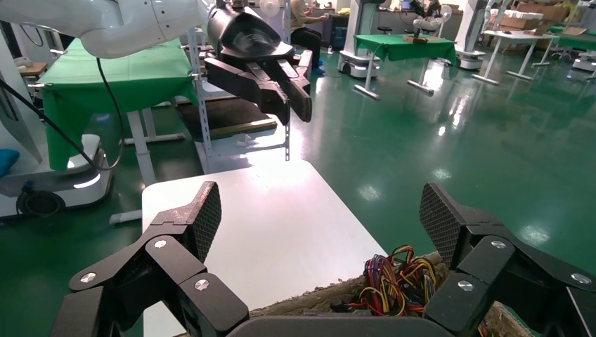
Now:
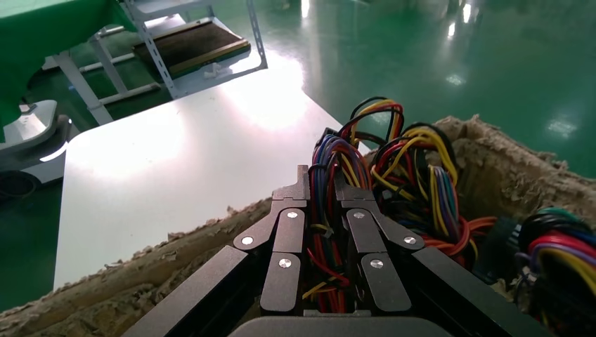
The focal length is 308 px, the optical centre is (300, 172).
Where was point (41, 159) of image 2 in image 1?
[74, 186]
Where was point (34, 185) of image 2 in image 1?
[58, 207]
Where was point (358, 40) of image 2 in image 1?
[362, 129]
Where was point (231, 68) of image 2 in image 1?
[259, 141]
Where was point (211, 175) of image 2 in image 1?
[260, 238]
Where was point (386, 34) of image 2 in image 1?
[387, 129]
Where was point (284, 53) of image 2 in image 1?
[297, 128]
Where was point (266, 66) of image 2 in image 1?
[287, 145]
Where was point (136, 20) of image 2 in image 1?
[199, 95]
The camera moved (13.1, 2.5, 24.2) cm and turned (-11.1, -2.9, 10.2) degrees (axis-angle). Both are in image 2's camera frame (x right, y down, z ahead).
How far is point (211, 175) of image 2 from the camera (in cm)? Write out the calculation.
In image 1: (260, 238)
Lens distortion: small
Without the rotation = (260, 238) rotated by (11.1, 2.9, -10.2) degrees = (283, 182)
Disparity in x = 283 - 211 = 72 px
Pixels from centre = 283 - 300 = -17 px
Depth = (focal length * move right - pixels from centre * move ahead) / disparity = (308 * 13.1 - (-17) * 24.2) / 72 = (4034.8 - (-411.4)) / 72 = 4446.2 / 72 = 61.8 cm
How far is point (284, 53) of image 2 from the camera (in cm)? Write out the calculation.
In image 1: (297, 128)
Lens distortion: small
Without the rotation = (297, 128) rotated by (11.1, 2.9, -10.2) degrees = (299, 65)
Disparity in x = 299 - 284 = 15 px
Pixels from centre = 299 - 300 = -1 px
Depth = (focal length * move right - pixels from centre * move ahead) / disparity = (308 * 13.1 - (-1) * 24.2) / 15 = (4034.8 - (-24.2)) / 15 = 4059 / 15 = 270.6 cm
